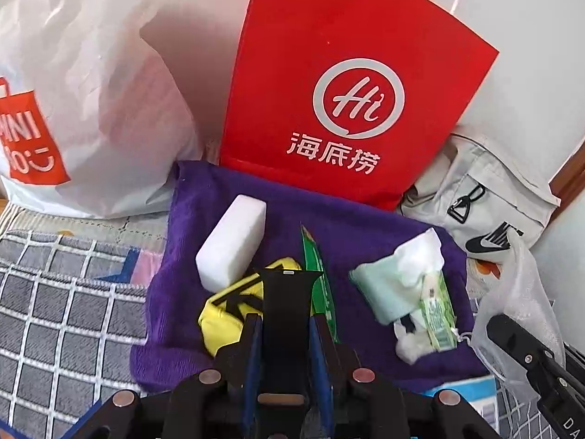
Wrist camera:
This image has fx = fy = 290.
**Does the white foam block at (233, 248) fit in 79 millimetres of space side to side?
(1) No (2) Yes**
(2)

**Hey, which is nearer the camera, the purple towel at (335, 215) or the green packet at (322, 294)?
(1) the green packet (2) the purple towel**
(1)

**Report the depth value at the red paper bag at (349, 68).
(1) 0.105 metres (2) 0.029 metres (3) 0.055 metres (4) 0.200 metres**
(4)

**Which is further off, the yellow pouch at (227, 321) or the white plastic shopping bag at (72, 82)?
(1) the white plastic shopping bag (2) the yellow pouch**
(2)

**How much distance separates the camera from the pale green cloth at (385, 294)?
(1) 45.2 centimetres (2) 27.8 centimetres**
(2)

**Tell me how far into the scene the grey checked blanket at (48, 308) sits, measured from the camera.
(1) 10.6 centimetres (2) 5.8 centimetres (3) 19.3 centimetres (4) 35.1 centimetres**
(3)

